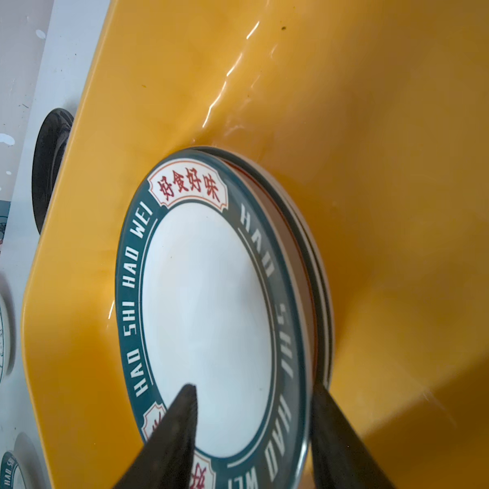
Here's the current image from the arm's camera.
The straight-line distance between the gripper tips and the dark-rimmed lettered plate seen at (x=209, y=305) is 0.068 m.
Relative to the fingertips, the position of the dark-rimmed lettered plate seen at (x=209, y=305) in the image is higher.
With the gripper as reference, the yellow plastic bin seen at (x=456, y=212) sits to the right.
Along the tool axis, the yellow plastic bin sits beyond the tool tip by 0.039 m.
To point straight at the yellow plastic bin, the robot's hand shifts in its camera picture up.
